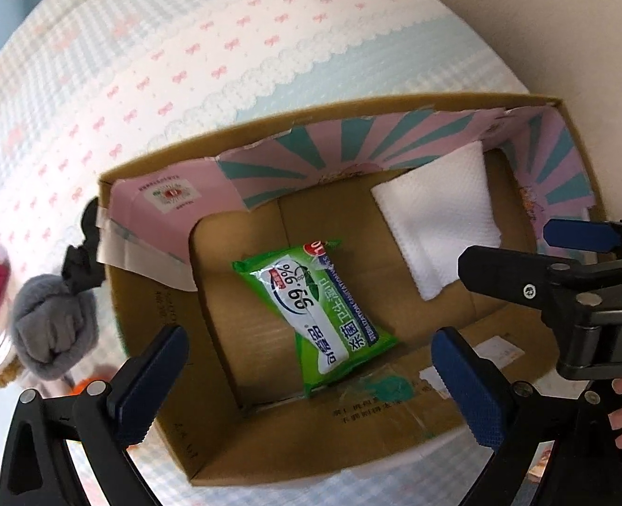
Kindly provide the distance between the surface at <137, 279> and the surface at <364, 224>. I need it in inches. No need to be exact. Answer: 6 inches
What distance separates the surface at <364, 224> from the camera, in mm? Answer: 216 millimetres
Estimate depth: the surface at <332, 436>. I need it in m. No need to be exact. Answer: 0.14 metres
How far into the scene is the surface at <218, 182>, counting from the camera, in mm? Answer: 161 millimetres
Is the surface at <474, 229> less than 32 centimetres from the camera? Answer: Yes
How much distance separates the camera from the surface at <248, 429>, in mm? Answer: 171 millimetres
